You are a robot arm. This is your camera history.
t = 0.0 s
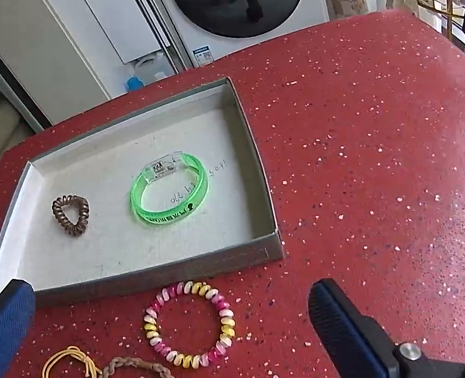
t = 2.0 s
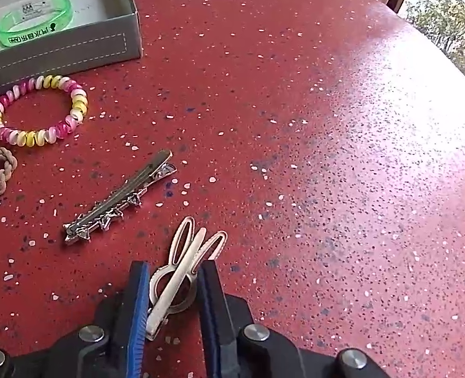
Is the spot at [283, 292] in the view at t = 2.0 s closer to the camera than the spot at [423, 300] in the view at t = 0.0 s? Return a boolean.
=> True
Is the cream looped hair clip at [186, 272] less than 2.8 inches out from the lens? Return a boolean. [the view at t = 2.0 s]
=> False
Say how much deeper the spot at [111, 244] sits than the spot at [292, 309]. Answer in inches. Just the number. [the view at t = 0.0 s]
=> 3.0
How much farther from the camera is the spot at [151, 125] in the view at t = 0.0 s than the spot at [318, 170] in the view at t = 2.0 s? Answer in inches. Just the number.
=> 8.0
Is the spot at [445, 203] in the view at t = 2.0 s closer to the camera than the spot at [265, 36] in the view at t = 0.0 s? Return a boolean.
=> True
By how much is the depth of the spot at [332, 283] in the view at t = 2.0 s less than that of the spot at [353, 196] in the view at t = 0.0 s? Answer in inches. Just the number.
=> 4.5
